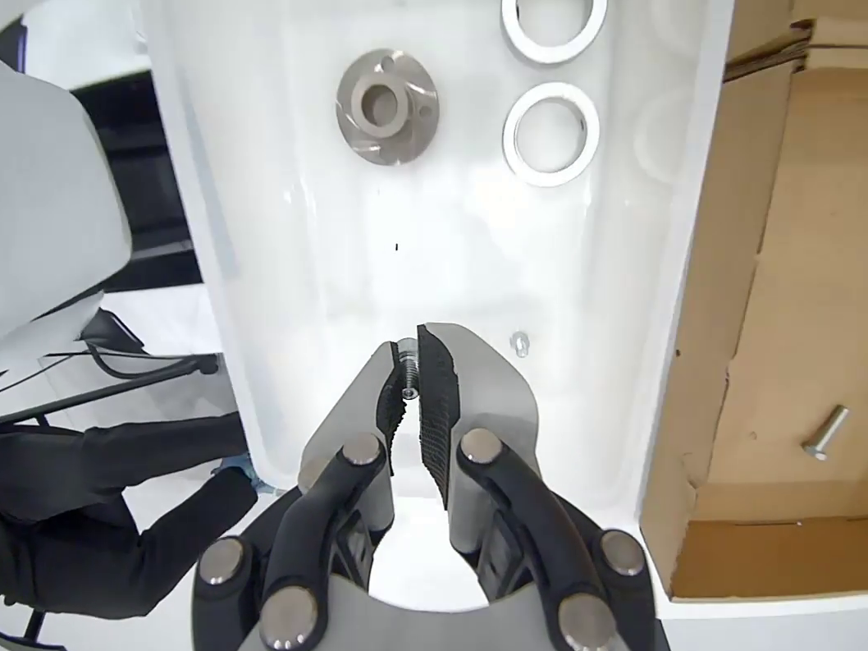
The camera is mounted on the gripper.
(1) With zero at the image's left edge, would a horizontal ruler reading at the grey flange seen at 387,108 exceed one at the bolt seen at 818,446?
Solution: no
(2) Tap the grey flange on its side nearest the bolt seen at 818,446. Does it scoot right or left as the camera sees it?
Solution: left
